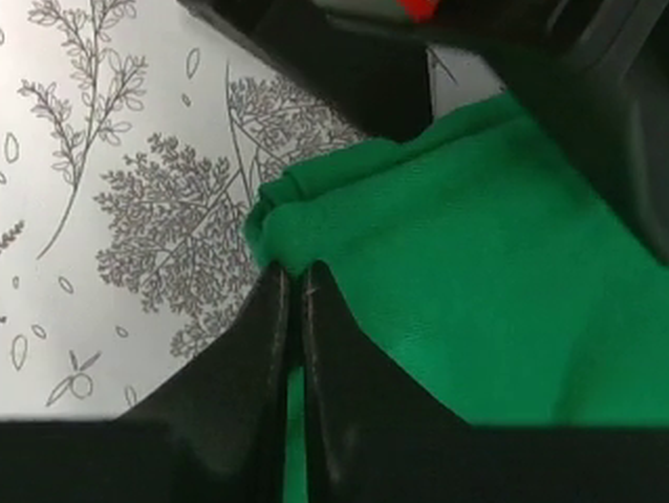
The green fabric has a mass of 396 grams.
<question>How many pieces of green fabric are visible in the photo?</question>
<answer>One piece</answer>
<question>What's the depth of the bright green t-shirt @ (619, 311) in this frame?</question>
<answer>22.9 centimetres</answer>
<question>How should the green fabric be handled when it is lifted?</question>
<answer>Grip the folded edge gently and lift slowly.</answer>
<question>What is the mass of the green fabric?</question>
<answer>The green fabric has a mass of 396 grams.</answer>
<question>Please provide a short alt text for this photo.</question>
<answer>Dark gripper jaws meet at the folded edge of green fabric on a pale surface printed with botanical line drawings.</answer>
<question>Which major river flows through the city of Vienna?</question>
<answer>The Danube flows through Vienna.</answer>
